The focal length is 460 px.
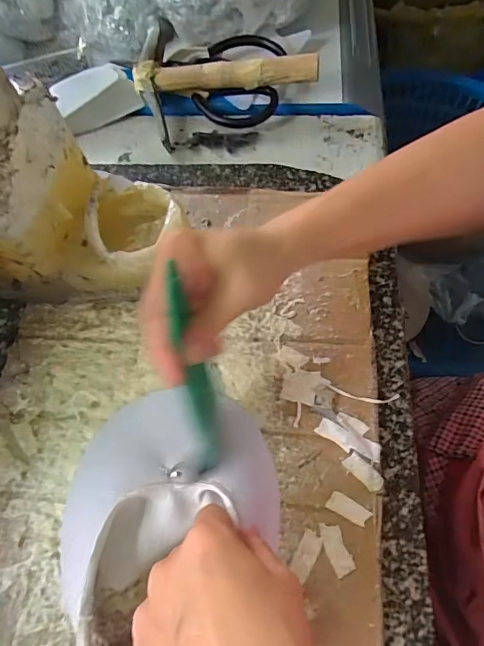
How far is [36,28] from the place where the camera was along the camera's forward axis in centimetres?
49.9

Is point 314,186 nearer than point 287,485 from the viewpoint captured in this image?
No

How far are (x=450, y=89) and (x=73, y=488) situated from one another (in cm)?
80.2

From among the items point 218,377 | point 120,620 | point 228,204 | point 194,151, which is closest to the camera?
point 120,620

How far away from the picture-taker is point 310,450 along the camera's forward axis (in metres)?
0.296

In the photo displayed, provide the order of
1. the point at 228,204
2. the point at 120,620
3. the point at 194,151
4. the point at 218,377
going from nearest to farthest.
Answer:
the point at 120,620
the point at 218,377
the point at 228,204
the point at 194,151

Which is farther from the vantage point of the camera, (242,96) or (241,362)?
(242,96)

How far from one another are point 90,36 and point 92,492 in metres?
0.470

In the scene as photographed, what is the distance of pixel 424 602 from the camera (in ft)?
0.849

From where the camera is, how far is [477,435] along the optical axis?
0.389 m

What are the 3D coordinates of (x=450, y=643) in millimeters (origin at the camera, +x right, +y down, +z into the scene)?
(157, 242, 334)

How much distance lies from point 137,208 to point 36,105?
94mm

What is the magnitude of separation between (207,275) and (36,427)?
0.173 meters

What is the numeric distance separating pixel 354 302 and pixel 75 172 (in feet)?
0.741

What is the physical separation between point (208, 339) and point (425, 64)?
5.023 ft

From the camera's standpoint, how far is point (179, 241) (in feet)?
0.769

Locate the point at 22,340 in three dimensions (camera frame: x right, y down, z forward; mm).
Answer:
(-166, 14, 347)

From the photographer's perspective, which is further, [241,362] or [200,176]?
[200,176]

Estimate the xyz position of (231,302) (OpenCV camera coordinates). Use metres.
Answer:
(-0.006, -0.010, 0.246)

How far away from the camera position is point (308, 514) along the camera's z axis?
279mm

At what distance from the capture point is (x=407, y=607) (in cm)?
25.8

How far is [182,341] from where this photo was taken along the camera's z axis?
0.773ft

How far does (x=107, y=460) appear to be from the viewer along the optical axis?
11.53 inches
